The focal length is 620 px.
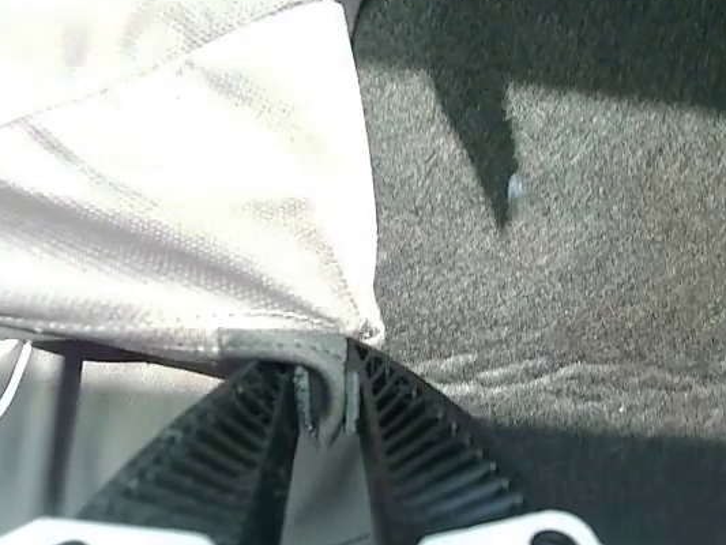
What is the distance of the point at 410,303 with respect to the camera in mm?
207

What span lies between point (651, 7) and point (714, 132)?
4.7 cm

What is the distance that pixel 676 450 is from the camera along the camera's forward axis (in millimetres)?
226

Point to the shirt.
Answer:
(157, 181)

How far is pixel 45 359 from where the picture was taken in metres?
0.180

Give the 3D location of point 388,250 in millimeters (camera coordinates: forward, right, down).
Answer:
(203, 9, -7)

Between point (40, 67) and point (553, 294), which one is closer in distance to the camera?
point (40, 67)

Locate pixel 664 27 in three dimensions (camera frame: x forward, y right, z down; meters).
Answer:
(0.203, 0.098, -0.080)

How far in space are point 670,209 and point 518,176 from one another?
5.4 cm

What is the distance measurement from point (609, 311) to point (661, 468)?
0.202 ft

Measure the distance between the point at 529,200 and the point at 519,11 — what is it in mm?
61

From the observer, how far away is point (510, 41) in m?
0.198

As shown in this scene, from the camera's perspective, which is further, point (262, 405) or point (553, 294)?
point (553, 294)

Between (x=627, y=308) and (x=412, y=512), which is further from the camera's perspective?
(x=627, y=308)

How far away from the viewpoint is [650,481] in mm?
227

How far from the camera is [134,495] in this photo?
0.288ft

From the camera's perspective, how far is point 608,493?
22.6cm

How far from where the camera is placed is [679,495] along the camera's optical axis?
229 millimetres
